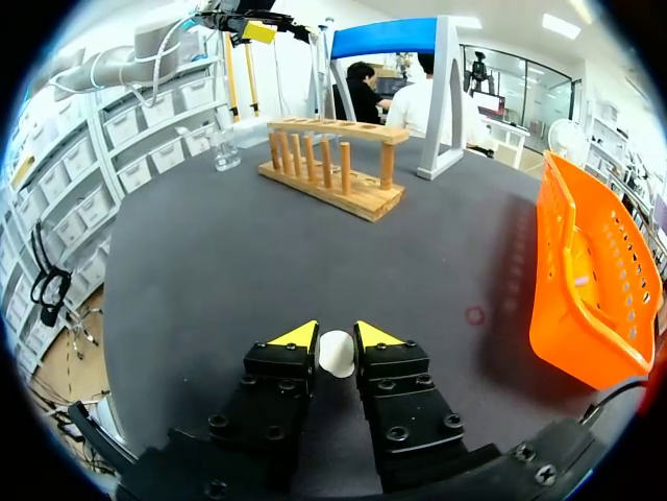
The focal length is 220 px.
front-most of the spot at (452,348), the spot at (200,192) = the spot at (452,348)
distant one of the spot at (369,144), the spot at (363,330) = the spot at (369,144)
camera depth of the spot at (270,102) = 214 centimeters
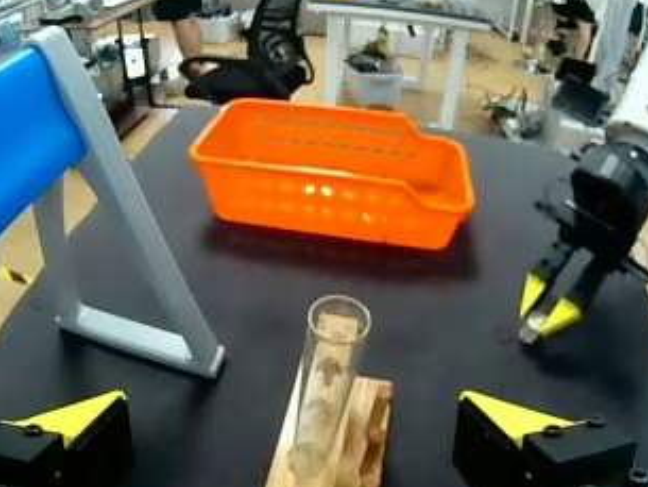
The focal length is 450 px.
front-most of the spot at (542,126), the spot at (349,98) = the spot at (542,126)
distant one of the spot at (379,73), the spot at (69,307) = the spot at (379,73)
camera depth of the spot at (413,81) = 284 centimeters
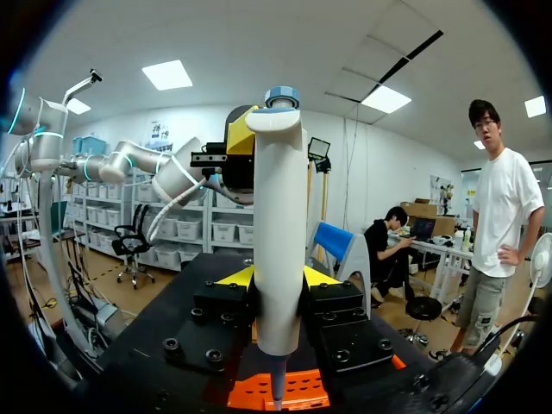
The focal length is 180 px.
front-most of the spot at (369,138), the spot at (287,255) = the spot at (287,255)
distant one of the white pipette located at (280,242), the spot at (197,259) = the spot at (197,259)
camera depth of the spot at (272,62) = 164 centimeters
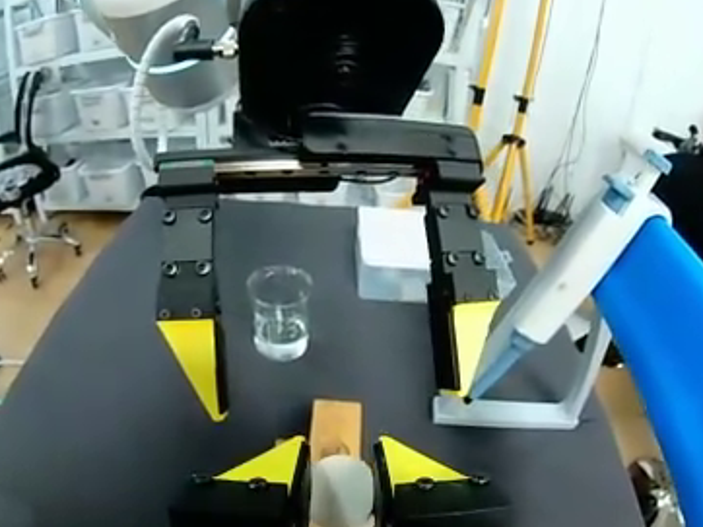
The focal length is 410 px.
front-most of the spot at (144,271), the spot at (107,469) = the spot at (107,469)
distant one of the spot at (447,183), the spot at (63,244) = the spot at (63,244)
camera depth of the spot at (523,41) = 188 centimeters
